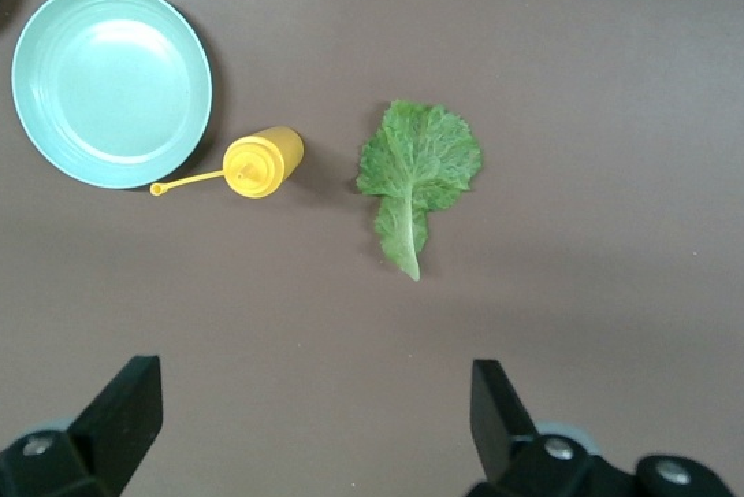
Operator: If tape were laid horizontally from the left edge of the picture, which would it reach using less tape, the yellow squeeze bottle at (264,163) or the green lettuce leaf?
Robot: The yellow squeeze bottle
Operator: Suppose the yellow squeeze bottle at (264,163) leans over sideways onto the green lettuce leaf. Which side of the yellow squeeze bottle at (264,163) should be propped, left or right, camera's view?
Robot: Right
